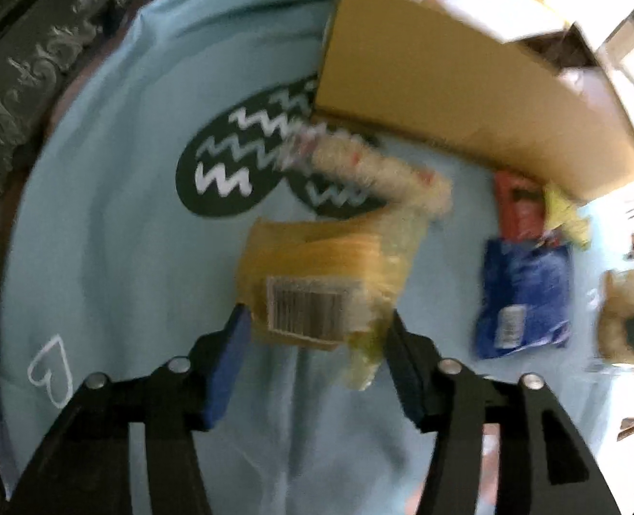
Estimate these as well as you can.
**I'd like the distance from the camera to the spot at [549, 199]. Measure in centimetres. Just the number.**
17.0

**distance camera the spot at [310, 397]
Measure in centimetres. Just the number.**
15.8

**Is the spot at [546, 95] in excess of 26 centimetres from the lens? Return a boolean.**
False

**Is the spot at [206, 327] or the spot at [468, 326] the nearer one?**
spot at [206, 327]

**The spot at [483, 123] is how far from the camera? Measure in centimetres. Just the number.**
16.2

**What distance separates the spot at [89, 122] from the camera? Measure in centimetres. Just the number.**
16.1

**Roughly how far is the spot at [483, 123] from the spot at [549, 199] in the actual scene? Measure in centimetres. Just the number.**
8.0

